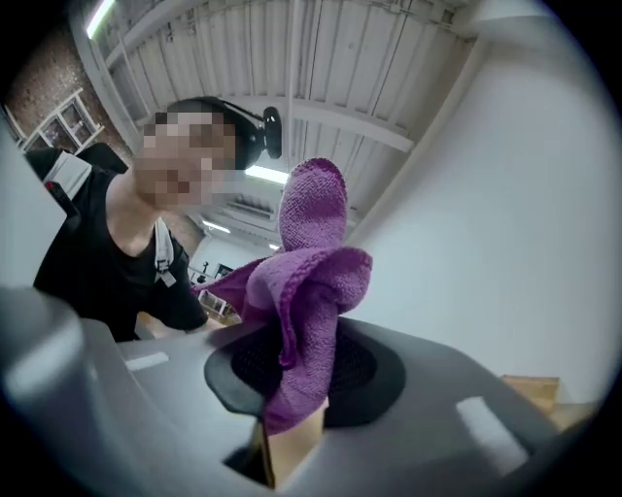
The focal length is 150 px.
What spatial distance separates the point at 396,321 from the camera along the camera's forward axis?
1.07 metres

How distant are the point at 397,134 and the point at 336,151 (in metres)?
0.86

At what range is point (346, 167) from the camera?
198.2 centimetres

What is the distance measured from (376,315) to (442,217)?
3.726 feet

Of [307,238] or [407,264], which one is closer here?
[307,238]

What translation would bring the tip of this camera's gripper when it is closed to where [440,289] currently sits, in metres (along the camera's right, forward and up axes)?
(0.831, 0.618, -0.232)

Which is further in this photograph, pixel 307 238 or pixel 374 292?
pixel 374 292

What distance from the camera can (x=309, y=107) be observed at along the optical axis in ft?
3.82

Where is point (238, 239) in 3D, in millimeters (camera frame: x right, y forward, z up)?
(-2525, 4964, 187)

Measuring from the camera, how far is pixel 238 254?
4902 millimetres

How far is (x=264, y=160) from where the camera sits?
7.476ft

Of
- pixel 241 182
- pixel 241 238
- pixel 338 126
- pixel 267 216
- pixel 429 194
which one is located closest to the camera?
pixel 429 194

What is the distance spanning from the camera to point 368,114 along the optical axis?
4.046ft

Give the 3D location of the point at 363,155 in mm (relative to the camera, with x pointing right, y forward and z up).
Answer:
(723, 1721, 1179)

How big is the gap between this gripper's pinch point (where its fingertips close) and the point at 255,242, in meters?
5.18

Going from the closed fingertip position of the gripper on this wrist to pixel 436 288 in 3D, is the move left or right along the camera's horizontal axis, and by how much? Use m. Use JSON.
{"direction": "right", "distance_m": 0.832}

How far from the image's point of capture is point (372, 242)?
2.05 m

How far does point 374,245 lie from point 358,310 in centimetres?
94.1

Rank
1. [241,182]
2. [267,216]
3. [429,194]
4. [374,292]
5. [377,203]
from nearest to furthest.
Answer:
[429,194], [374,292], [377,203], [241,182], [267,216]

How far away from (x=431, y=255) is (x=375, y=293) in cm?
84.9

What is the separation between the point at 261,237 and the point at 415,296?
4750 millimetres

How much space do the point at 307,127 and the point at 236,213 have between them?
3105 millimetres

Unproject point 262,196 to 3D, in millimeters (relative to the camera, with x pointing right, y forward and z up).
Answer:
(-955, 2877, 987)

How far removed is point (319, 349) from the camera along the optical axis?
75 millimetres

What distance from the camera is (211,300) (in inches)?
155.47

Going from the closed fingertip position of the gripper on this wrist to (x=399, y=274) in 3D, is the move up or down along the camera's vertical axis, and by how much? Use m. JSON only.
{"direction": "down", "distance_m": 0.225}

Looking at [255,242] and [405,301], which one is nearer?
[405,301]
